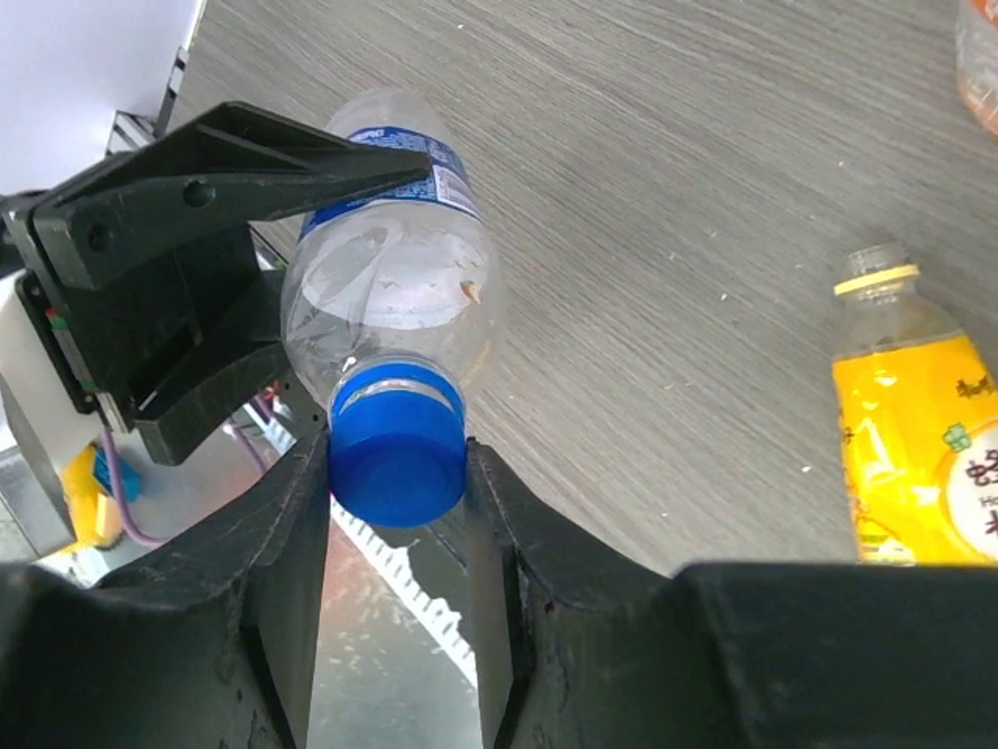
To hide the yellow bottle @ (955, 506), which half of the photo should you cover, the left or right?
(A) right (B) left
A
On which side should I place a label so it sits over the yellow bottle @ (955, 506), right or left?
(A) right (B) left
A
